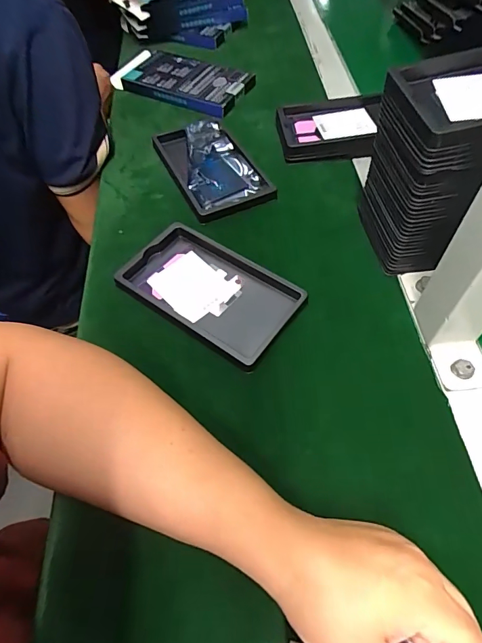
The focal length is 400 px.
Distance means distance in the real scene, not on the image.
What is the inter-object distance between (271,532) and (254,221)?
1.016 feet

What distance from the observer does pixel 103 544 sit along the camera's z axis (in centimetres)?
26.7

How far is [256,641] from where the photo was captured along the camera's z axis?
9.33 inches

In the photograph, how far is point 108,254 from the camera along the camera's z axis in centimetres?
39.7

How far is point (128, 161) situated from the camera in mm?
495

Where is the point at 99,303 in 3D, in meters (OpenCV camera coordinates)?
(-0.128, -0.016, 0.366)

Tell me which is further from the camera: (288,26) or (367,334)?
(288,26)

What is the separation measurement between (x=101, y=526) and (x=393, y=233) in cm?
32.3

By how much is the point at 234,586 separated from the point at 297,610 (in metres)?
0.063

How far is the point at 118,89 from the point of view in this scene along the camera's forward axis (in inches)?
23.29

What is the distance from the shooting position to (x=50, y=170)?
0.471 m

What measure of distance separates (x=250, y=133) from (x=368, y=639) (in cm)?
51.4

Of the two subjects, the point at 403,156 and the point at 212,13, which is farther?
the point at 212,13

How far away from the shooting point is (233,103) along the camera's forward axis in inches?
21.69

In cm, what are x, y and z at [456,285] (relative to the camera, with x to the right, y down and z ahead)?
(15.4, -2.6, 28.8)

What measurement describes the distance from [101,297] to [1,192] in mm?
269

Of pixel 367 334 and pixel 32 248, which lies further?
pixel 32 248

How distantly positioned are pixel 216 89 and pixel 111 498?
52.2 centimetres

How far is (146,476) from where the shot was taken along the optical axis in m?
0.228

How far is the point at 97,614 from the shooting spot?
247 mm

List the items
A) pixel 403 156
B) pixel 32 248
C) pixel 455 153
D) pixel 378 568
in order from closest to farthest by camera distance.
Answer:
pixel 378 568
pixel 455 153
pixel 403 156
pixel 32 248

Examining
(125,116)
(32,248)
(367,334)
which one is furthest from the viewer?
(32,248)

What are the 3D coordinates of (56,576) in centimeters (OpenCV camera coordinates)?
(-11.8, 16.3, 25.9)
